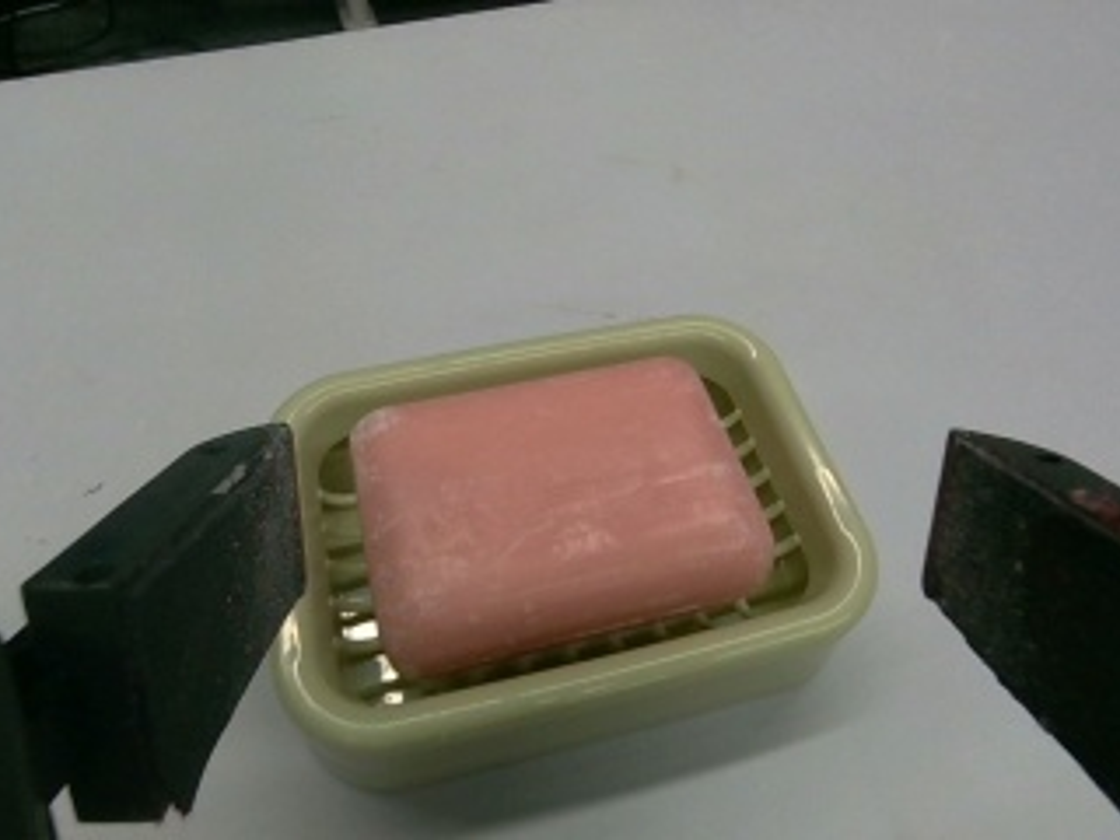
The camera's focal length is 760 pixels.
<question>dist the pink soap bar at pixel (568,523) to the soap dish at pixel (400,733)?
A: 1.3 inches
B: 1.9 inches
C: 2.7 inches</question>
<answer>B</answer>
